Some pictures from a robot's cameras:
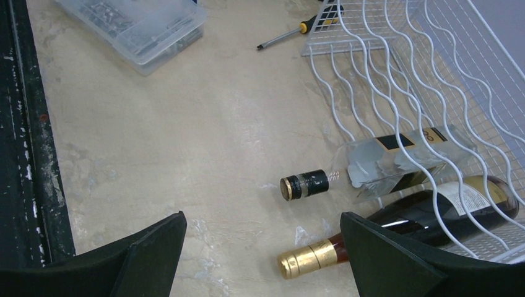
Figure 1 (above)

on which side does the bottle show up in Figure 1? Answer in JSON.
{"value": "right"}
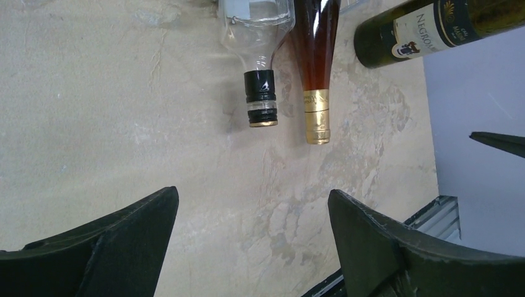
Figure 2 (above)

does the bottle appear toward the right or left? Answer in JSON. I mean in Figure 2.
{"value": "right"}
